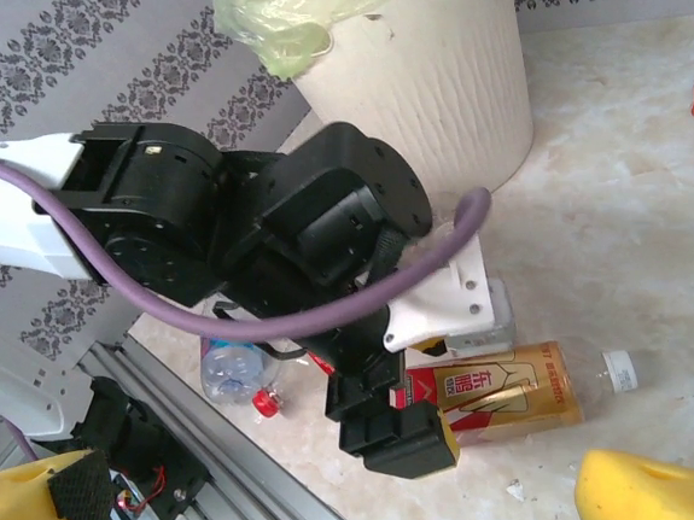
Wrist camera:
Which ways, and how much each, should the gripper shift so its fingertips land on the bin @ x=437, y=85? Roughly 9.2 cm to the right, 5.7 cm up and 41.5 cm forward.
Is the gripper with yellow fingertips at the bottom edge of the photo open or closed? It is open, with its yellow fingertips far apart.
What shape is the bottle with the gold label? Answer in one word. Cylindrical
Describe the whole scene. A black and white robot arm with a purple cable reaches over a pale marbled surface where plastic bottles are lying. A whitish bin with a greenish plastic bag over its rim stands behind it, against grey patterned wallpaper. Yellow gripper fingertips show at the bottom corners, and a metal rail runs along the lower left.
